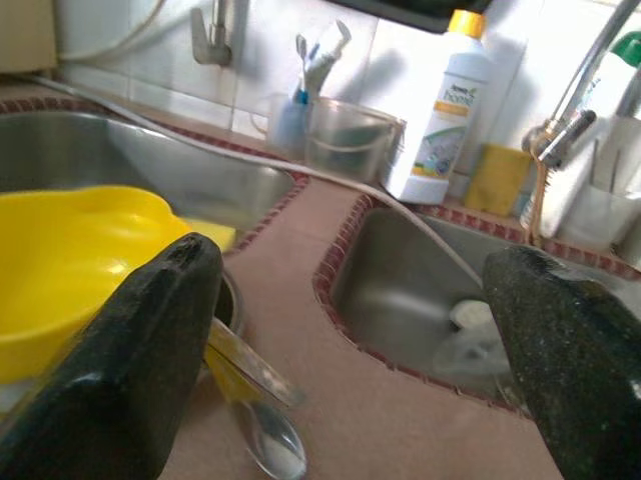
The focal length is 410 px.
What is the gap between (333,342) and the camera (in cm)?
25.2

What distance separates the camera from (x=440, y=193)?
533mm

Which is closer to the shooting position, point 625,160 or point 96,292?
point 96,292

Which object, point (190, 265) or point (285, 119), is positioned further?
point (285, 119)

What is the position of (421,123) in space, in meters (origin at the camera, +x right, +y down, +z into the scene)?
(0.121, -0.135, 0.486)

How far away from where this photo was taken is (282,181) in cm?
54.7

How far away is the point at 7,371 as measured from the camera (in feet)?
0.39

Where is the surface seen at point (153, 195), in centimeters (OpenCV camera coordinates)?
(-10.2, -2.4, 24.4)

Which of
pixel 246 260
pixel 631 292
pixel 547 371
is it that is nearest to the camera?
pixel 547 371

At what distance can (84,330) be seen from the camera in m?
0.06

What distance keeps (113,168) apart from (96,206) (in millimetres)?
455

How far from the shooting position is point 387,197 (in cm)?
51.7

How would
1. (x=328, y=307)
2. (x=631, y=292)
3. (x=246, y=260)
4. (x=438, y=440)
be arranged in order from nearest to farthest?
(x=438, y=440) → (x=328, y=307) → (x=246, y=260) → (x=631, y=292)

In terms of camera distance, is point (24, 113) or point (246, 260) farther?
point (24, 113)

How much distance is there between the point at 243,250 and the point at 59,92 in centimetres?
50.9

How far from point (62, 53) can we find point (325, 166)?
51.4cm

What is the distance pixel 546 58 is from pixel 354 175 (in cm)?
28.9

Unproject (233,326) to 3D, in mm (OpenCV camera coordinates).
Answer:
(-45, 47, 205)

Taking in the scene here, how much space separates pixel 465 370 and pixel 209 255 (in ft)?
1.43

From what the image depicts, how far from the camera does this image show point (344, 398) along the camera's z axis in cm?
21.4

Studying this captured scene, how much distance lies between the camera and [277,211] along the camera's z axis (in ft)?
1.38

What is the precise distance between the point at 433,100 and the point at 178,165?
374 mm

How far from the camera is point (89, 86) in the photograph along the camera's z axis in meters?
0.69
